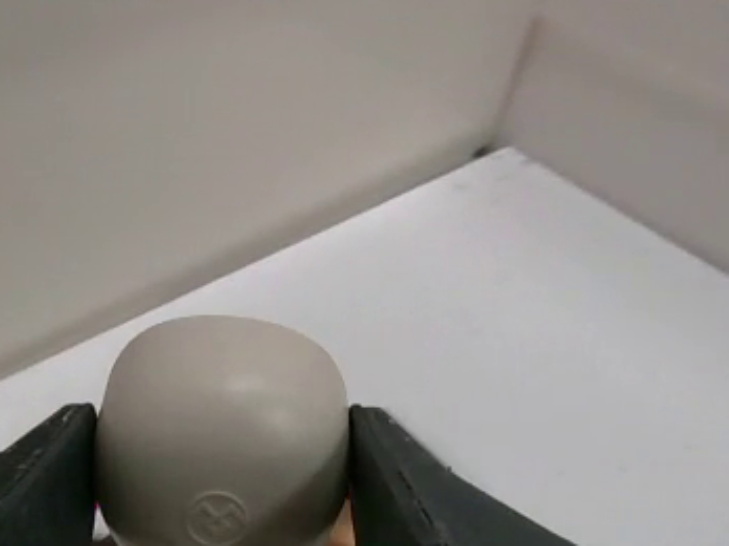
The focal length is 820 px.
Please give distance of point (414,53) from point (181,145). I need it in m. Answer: 0.249
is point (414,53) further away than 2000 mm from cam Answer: No
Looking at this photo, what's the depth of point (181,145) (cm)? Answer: 57.7
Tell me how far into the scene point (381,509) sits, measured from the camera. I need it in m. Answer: 0.105
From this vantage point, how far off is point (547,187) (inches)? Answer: 34.7
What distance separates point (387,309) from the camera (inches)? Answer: 27.2
